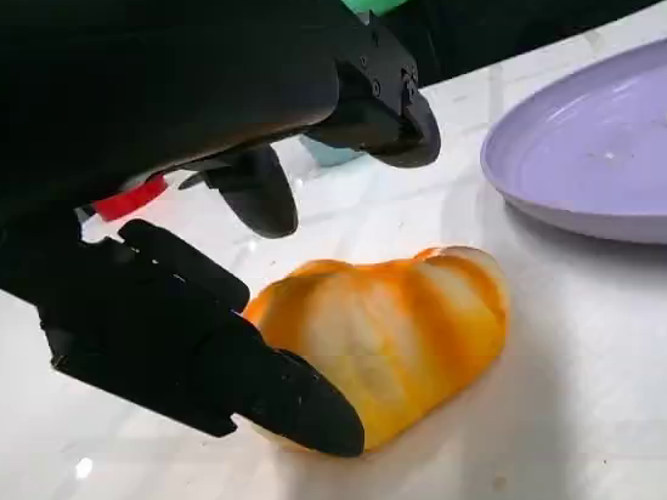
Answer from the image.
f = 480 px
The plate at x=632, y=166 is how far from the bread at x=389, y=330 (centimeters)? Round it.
Somewhere around 16 cm.
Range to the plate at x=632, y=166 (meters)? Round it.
Around 0.23 m.
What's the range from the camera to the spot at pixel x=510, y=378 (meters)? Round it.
0.16 m from the camera.
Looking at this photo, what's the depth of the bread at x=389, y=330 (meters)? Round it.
The bread at x=389, y=330 sits about 0.15 m away.
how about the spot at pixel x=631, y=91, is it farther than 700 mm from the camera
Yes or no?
No
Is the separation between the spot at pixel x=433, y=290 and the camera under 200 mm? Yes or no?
Yes
